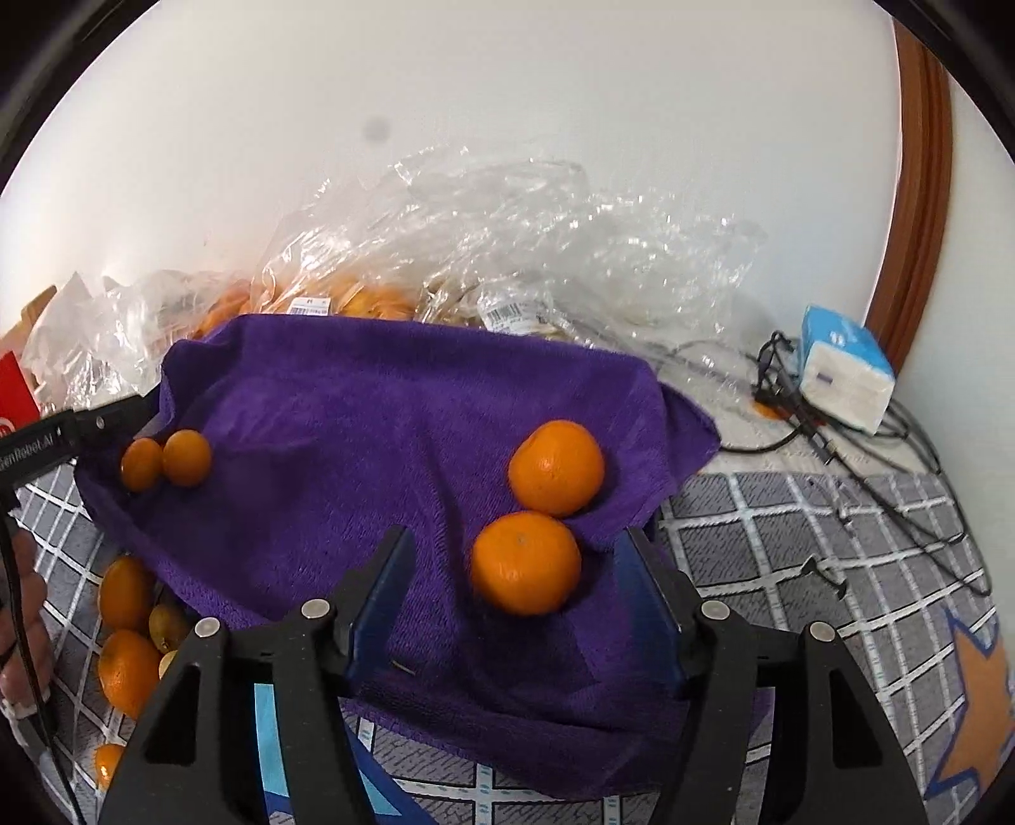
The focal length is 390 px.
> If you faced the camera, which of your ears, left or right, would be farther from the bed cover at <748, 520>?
right
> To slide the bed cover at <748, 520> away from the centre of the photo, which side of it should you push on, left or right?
left
